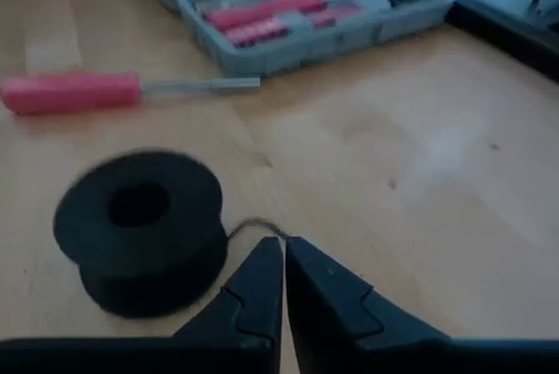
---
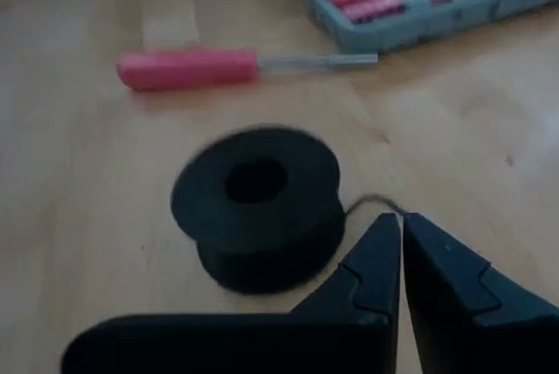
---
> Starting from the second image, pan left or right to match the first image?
right
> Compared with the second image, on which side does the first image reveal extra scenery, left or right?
right
